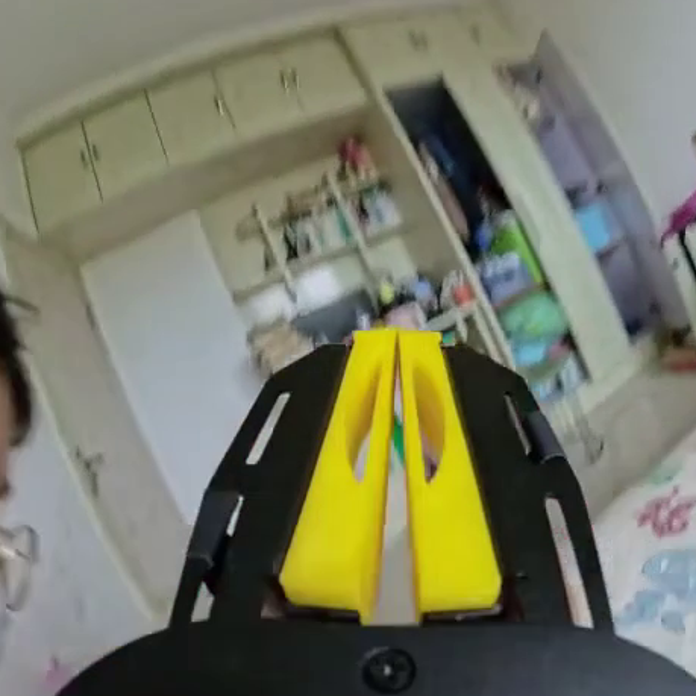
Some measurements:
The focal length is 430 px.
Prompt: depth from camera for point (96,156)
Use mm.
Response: ~3304 mm

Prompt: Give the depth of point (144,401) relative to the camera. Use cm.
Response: ~394.3 cm

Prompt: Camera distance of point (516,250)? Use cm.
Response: ~393.4 cm

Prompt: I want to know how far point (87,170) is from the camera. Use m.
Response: ~3.283 m

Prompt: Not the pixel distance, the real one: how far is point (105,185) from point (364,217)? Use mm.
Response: ~2530 mm

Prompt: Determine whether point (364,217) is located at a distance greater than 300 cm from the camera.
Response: yep

